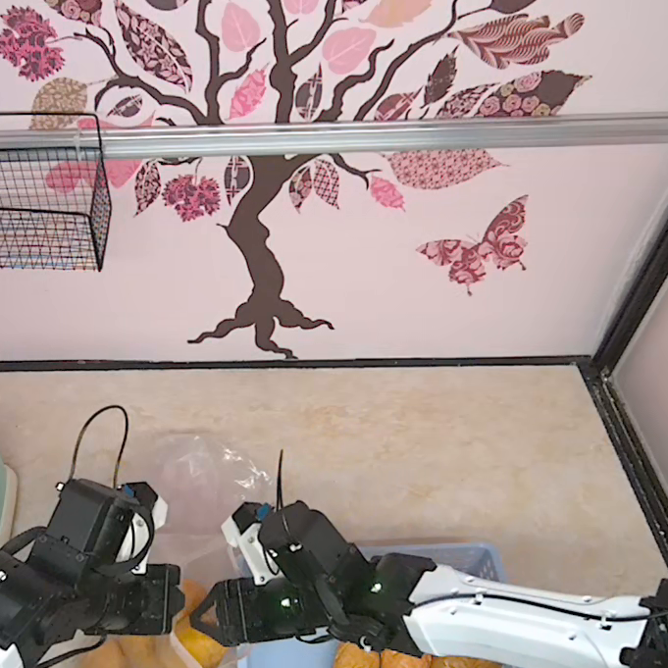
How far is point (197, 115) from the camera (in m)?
0.94
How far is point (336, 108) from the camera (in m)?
0.94
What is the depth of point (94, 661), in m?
0.86
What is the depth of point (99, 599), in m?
0.61
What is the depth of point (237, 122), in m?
0.95
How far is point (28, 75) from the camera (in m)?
0.89
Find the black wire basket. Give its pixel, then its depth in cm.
(28, 209), 80.2 cm
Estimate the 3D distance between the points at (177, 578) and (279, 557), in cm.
10.4
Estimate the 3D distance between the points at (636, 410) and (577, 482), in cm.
24.6
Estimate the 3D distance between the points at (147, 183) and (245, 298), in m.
0.26
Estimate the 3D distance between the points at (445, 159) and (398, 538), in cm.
54.1
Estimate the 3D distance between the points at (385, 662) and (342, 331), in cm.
58.9
